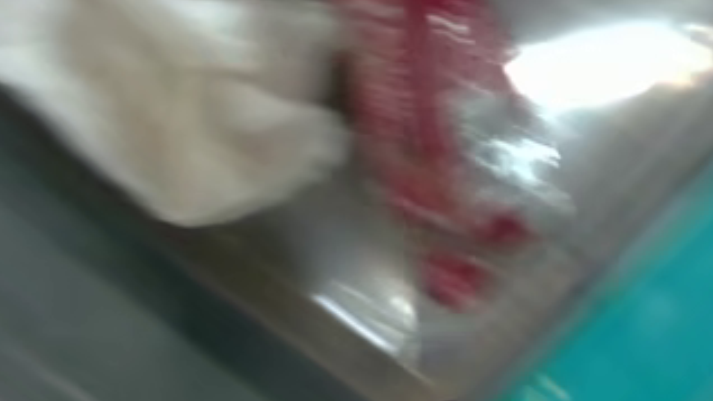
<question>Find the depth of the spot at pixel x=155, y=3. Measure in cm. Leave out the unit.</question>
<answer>17.7</answer>
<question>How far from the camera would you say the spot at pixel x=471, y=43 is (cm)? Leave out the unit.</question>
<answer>18.9</answer>
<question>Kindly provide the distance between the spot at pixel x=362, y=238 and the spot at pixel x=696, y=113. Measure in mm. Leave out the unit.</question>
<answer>107</answer>
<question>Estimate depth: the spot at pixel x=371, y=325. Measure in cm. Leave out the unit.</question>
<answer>23.1</answer>
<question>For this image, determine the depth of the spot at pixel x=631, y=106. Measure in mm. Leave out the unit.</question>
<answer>205</answer>
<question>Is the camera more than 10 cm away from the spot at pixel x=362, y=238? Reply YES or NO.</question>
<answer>YES</answer>
